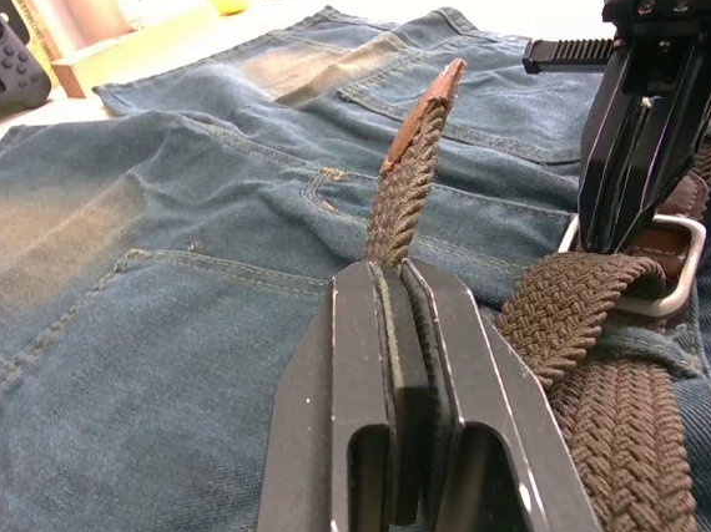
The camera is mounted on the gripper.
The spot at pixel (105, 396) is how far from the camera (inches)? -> It's roughly 7.3 inches from the lens.
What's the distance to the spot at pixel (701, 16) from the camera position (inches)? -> Depth: 6.1 inches.
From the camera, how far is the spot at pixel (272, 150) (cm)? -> I'd estimate 30.7 centimetres.
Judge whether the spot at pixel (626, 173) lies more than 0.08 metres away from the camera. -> yes
